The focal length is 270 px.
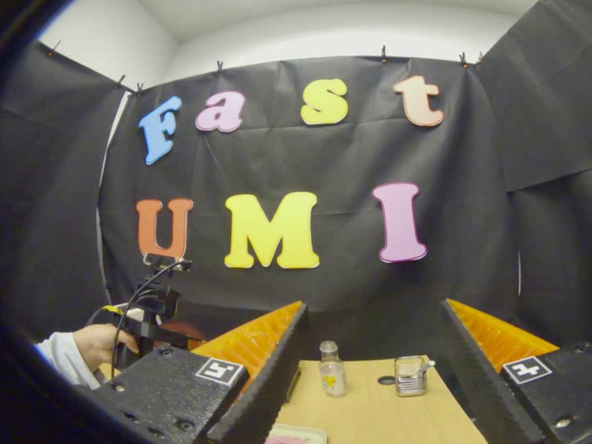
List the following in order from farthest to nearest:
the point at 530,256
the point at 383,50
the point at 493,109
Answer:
the point at 383,50, the point at 493,109, the point at 530,256

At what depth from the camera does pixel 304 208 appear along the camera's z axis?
3.163 feet

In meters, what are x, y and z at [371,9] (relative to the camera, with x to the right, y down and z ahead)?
(0.455, -2.007, 1.436)

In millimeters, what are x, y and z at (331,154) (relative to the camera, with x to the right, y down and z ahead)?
(131, -295, 977)

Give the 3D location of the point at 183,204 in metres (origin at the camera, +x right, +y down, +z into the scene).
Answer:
(-0.485, -0.074, 1.046)

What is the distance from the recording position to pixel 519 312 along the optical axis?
66.0cm

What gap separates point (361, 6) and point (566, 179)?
7.313 ft

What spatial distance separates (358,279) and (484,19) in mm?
2616

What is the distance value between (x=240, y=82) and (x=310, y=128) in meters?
0.482

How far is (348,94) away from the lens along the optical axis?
3.255 feet

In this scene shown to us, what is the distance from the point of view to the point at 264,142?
104.1 cm

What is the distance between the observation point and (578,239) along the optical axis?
1.330 ft

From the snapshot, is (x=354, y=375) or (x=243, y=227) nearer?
(x=354, y=375)

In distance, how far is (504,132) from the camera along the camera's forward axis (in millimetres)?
725

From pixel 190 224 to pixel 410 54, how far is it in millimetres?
1357

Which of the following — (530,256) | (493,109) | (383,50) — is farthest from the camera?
(383,50)

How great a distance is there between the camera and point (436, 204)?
849 mm

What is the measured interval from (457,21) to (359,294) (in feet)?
7.879

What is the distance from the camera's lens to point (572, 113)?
1.163 feet

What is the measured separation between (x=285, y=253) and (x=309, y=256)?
0.087 metres

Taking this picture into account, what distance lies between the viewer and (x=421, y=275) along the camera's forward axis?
83.3 centimetres

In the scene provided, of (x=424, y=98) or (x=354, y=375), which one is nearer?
(x=354, y=375)

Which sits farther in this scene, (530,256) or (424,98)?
(424,98)
